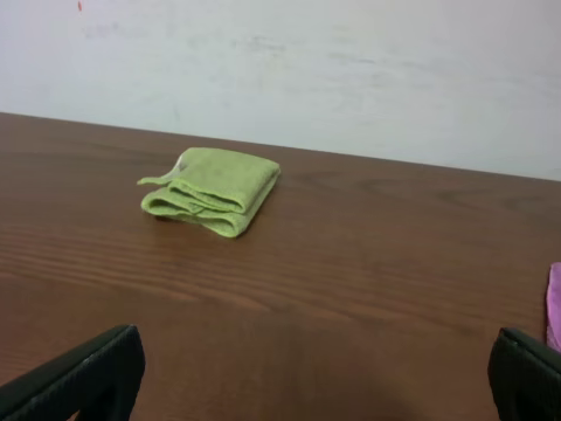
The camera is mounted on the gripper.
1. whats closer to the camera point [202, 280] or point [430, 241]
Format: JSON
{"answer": "point [202, 280]"}
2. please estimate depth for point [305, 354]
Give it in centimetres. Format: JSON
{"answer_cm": 29.1}
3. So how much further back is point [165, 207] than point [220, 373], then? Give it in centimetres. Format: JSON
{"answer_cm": 14.5}
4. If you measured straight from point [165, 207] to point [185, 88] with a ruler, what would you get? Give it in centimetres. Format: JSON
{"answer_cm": 29.6}
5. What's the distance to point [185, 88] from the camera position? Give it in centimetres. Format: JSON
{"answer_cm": 63.9}
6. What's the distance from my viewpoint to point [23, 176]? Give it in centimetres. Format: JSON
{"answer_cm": 50.3}
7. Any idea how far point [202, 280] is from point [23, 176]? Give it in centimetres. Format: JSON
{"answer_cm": 30.9}
